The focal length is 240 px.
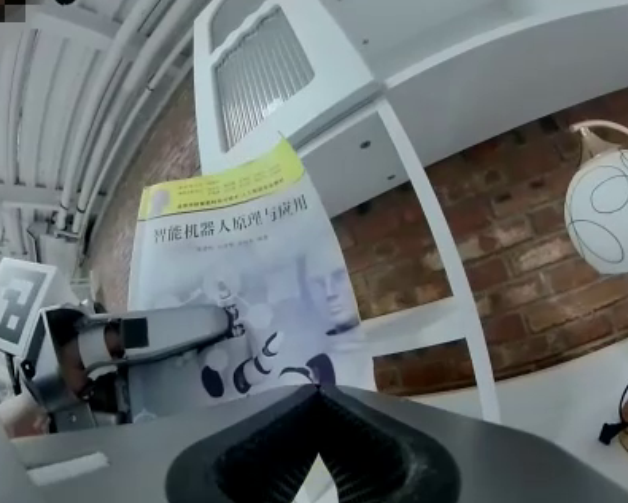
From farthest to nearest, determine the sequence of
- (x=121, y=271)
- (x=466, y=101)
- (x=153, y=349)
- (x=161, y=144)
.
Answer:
(x=121, y=271) > (x=161, y=144) > (x=466, y=101) > (x=153, y=349)

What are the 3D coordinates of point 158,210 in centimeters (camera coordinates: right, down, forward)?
(-15.2, -4.1, 21.1)

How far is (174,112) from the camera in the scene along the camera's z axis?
1.196 m

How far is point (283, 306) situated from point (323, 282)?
3.8 cm

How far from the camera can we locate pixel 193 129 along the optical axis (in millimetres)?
1030

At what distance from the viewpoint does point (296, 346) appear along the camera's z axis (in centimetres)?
17.5

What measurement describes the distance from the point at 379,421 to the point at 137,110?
1890 mm

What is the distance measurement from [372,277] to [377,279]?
12 millimetres

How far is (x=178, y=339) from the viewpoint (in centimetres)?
14.2

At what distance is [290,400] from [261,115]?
1.171 feet

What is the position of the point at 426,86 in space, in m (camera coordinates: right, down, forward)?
(0.128, -0.190, 0.231)

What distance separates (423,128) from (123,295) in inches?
82.59

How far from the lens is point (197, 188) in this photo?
22.7cm

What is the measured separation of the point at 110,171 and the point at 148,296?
226.5cm

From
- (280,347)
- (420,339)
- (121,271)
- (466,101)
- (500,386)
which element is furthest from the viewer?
(121,271)

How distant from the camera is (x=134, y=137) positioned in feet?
4.768

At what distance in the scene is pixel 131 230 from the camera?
4.760ft

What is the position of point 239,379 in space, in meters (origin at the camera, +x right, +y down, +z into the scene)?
(-0.055, 0.093, 0.158)

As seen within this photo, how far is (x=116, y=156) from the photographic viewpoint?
5.027 feet

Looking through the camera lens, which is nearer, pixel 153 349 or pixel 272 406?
pixel 272 406

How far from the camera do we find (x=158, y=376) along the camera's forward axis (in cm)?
14.4

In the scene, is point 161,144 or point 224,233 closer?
point 224,233

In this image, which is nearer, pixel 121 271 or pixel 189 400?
pixel 189 400
